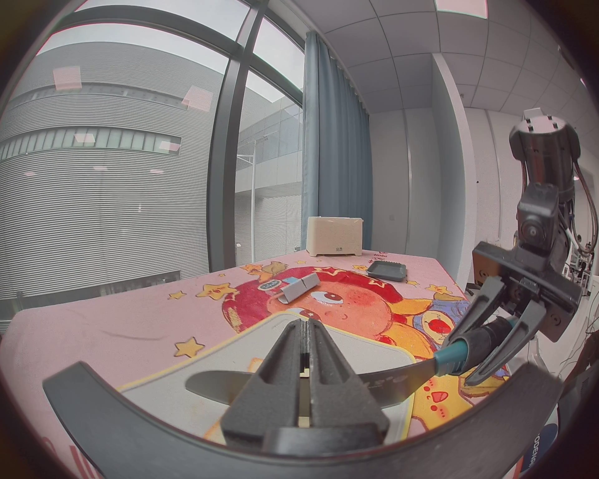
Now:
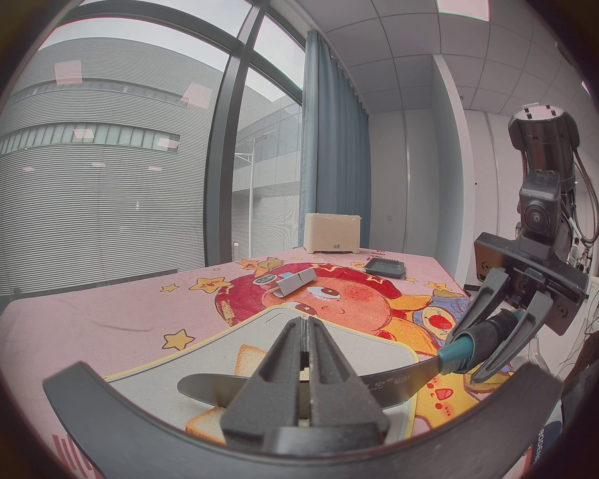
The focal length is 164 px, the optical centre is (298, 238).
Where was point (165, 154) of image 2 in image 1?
[167, 156]
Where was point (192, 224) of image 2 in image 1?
[195, 226]
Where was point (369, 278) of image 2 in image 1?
[371, 282]
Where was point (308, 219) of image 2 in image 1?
[310, 222]
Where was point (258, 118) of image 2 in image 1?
[259, 119]
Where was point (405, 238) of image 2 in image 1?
[408, 238]
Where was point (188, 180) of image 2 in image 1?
[191, 182]
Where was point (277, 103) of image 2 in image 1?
[277, 104]
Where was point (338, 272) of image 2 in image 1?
[341, 276]
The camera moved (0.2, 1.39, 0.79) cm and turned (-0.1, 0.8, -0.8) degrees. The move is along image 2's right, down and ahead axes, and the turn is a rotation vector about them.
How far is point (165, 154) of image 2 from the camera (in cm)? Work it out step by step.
Match in image 1: (167, 156)
Lens distortion: too large to triangulate
Estimated depth ~ 57.3 cm
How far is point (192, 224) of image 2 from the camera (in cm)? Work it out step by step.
Match in image 1: (195, 226)
Lens distortion: too large to triangulate
Estimated depth ~ 73.9 cm
